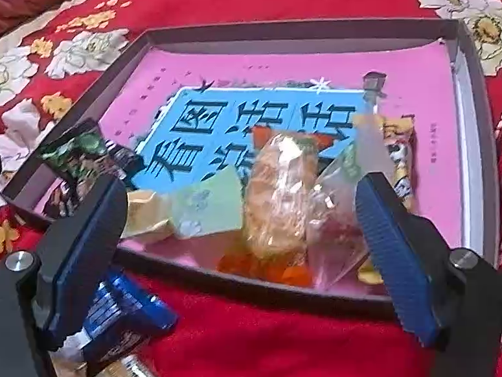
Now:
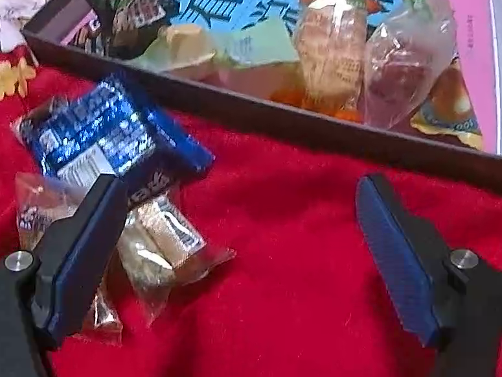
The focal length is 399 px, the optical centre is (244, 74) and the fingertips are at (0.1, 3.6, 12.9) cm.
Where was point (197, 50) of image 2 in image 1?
[152, 217]
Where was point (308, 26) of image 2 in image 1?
[255, 183]
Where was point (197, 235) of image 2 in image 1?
out of view
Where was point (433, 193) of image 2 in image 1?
[383, 337]
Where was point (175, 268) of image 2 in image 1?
out of view
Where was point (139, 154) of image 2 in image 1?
[107, 319]
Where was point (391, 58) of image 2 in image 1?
[328, 217]
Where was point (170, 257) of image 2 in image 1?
out of view
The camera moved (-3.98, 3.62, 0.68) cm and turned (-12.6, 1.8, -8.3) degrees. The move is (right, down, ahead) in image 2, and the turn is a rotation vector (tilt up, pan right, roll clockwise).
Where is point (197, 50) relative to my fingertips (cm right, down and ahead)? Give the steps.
Same point in image 1: (152, 217)
Lens distortion: too large to triangulate
Depth by eye ≈ 20.8 cm
Right of the camera = (x - centre x) * depth / focal length = (197 - 244) * 20.8 / 399 = -2.5 cm
Down from the camera = (y - centre y) * depth / focal length = (50 - 74) * 20.8 / 399 = -1.3 cm
From the fingertips = (right, down, depth) - fingertips = (-2.5, -1.3, 20.8) - (0.1, 3.6, 12.9) = (-2.6, -4.9, 7.9) cm
Would the fingertips close on that exact spot? no
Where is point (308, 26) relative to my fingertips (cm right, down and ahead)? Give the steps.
Same point in image 1: (255, 183)
Lens distortion: small
Without the rotation = (255, 183) rotated by (12.6, -1.8, 8.3) degrees = (233, 93)
Shift in x = 233 - 308 = -75 px
Pixels from centre = 233 - 244 = -11 px
Depth = (focal length * move right - pixels from centre * move ahead) / shift = (399 * (-3.98) - (-11) * 0.68) / (-75) = (-1588.02 - (-7.48)) / (-75) = -1580.54 / (-75) = 21.1 cm
Right of the camera = (x - centre x) * depth / focal length = (308 - 244) * 21.1 / 399 = 3.4 cm
Down from the camera = (y - centre y) * depth / focal length = (26 - 74) * 21.1 / 399 = -2.5 cm
From the fingertips = (right, down, depth) - fingertips = (3.4, -2.5, 21.1) - (0.1, 3.6, 12.9) = (3.3, -6.1, 8.2) cm
Would the fingertips close on that exact spot? no
